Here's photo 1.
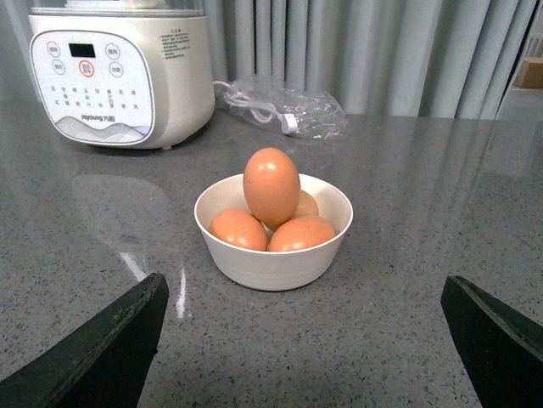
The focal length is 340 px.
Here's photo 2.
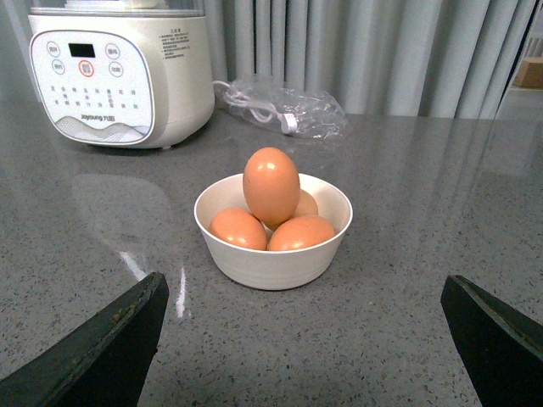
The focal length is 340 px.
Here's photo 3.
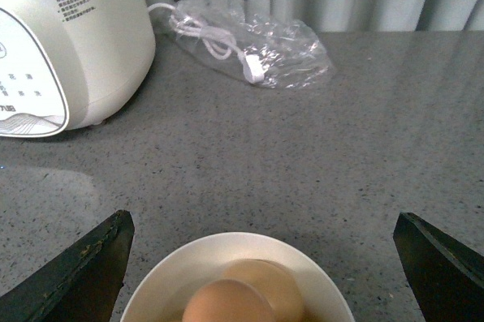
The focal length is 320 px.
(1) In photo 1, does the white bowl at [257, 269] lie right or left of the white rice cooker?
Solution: Right
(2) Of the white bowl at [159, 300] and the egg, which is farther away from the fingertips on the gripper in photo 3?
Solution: The white bowl
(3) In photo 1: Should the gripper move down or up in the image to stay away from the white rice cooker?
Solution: Down
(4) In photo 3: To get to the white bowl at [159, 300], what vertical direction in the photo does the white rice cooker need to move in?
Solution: Down
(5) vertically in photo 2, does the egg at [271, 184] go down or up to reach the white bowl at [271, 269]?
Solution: Down
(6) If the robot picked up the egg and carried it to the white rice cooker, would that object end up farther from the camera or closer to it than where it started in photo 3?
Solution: Farther
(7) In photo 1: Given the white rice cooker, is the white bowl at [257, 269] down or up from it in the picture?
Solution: Down
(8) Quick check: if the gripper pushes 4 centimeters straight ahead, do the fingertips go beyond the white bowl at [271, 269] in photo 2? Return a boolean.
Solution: False
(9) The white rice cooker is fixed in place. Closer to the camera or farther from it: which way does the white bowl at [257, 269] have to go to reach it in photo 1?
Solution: Farther
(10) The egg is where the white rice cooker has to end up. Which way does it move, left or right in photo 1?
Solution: Right
